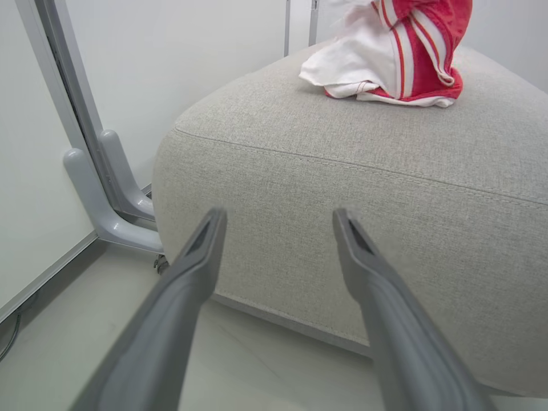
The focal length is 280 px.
Given the surface at (251, 360) and the seat at (379, 188), return the one closer to the camera.
seat at (379, 188)

please estimate depth for the surface at (316, 394)
Give it in metres. Digits only.
0.395

Which is closest to the camera between the surface at (254, 258) and the surface at (257, 14)?
surface at (254, 258)

How far does the camera sit from the surface at (174, 85) in metres? Digits only.
0.675

